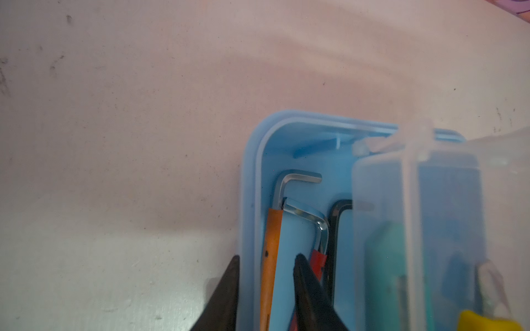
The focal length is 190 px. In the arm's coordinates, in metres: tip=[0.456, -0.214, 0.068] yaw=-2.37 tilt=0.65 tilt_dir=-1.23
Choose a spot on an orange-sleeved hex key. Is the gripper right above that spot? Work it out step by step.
Orange-sleeved hex key: at (271, 243)
Spot straight below the gripper: (243, 240)
Error right in the image ≈ 0.018 m
Error up in the image ≈ 0.000 m
Image right, in the arm's axes = (cos(yaw), sin(yaw)) = (cos(-2.37), sin(-2.37)) = (-0.717, -0.697)
Image up, in the arm's axes = (-sin(yaw), cos(yaw)) = (0.697, -0.717)
Move = error right · image right + error up · image up = 0.018 · (-0.717, -0.697) + 0.000 · (0.697, -0.717) = (-0.013, -0.013) m
Target = tip + move = (0.456, -0.214) + (-0.013, -0.013) = (0.443, -0.227) m
Length of the move = √((-0.013)² + (-0.013)²) = 0.018 m
Lined up (within 0.02 m)? 0.018 < 0.02, so yes
